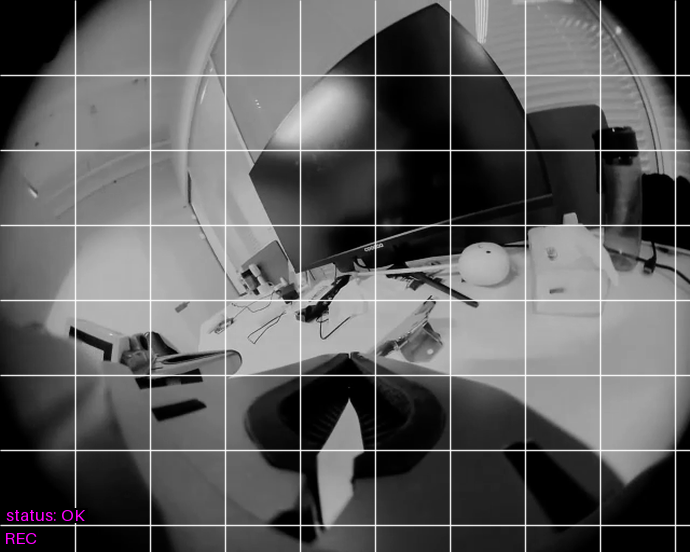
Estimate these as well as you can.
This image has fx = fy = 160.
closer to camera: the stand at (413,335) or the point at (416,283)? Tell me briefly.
The stand at (413,335).

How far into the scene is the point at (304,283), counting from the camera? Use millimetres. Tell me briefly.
Somewhere near 650 mm.

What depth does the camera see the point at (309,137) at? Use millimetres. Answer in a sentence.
The camera is 269 mm from the point at (309,137).

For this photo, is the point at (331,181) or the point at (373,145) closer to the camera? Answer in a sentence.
The point at (373,145) is nearer.

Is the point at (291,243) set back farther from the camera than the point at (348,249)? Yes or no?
yes

